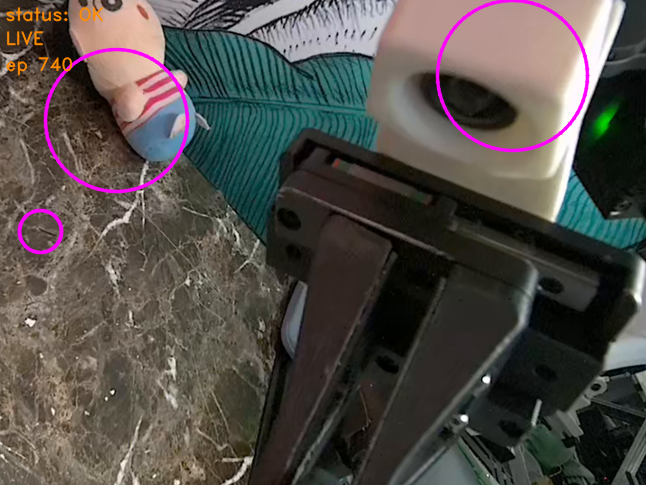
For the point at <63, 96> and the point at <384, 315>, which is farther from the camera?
the point at <63, 96>
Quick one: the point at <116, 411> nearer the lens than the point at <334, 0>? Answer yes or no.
yes
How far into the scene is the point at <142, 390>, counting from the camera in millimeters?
about 454mm
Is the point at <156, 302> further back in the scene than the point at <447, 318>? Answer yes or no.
yes
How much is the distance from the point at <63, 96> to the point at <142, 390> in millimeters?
about 279mm
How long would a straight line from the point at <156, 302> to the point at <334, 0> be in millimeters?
about 368mm
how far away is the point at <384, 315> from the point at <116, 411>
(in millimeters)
about 328mm
